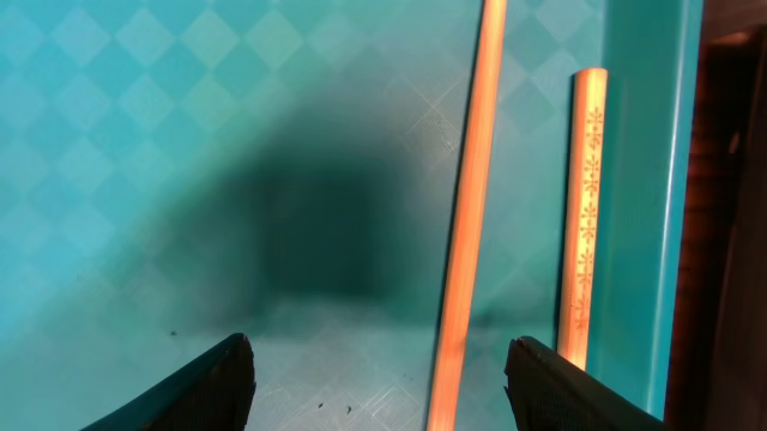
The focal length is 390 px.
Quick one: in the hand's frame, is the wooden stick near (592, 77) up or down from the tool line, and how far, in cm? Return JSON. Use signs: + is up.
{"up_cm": 6.2}

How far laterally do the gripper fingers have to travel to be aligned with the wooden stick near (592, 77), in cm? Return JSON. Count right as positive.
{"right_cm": 5.6}

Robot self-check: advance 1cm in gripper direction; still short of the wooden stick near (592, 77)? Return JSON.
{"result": true}

